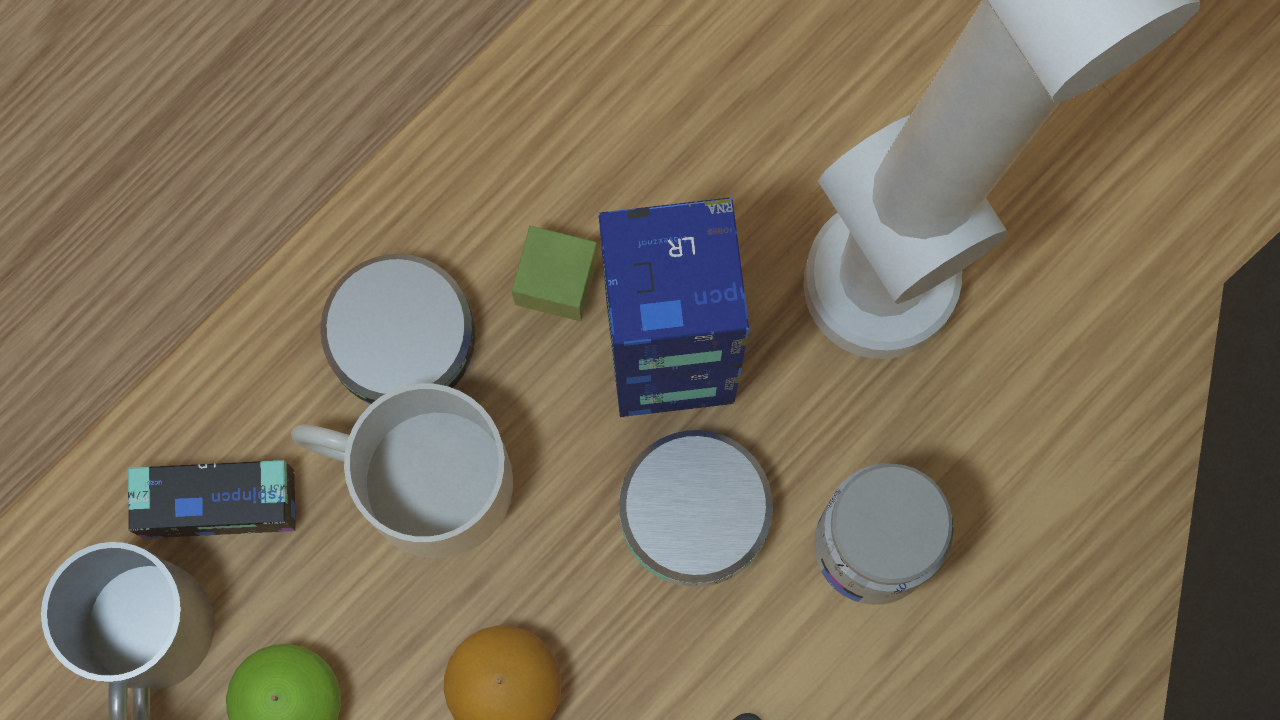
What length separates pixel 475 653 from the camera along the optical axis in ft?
4.42

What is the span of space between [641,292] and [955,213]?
155mm

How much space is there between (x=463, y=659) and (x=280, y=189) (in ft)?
3.13

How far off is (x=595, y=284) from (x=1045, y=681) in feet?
1.11

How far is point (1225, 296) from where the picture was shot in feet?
4.67

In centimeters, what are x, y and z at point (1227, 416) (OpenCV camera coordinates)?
(31.9, 3.1, 135.9)

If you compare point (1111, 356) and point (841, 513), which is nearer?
point (841, 513)

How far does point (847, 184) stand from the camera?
1.23 m

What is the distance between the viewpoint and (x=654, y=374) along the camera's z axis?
1.30 meters

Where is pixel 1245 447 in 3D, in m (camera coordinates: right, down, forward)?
(0.315, 0.045, 1.299)

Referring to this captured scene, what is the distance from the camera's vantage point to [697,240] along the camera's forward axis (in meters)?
1.21

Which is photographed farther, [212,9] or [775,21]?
[212,9]

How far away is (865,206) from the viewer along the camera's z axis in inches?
48.37

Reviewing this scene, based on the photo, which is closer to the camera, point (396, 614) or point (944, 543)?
point (944, 543)

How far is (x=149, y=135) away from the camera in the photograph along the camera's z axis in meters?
2.23

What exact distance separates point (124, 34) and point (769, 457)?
104.8cm

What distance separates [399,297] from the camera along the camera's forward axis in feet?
4.59
